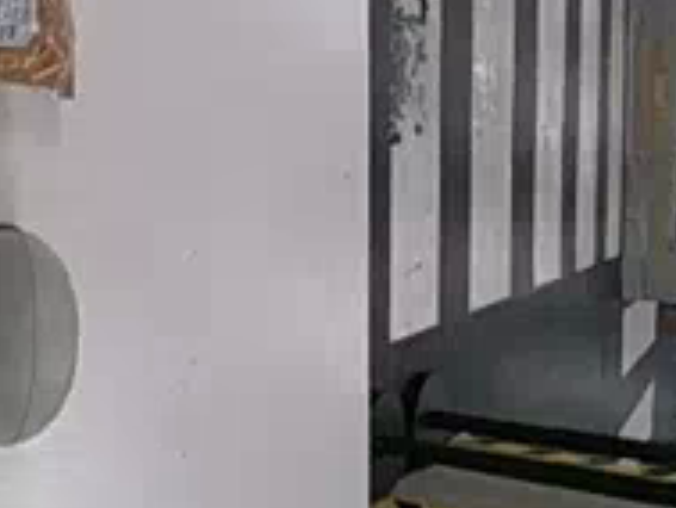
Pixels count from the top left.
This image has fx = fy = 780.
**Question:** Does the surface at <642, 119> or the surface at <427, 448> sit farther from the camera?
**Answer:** The surface at <642, 119>.

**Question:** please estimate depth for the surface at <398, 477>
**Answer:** About 2.49 metres.

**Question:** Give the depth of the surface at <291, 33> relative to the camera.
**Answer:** About 0.46 metres.

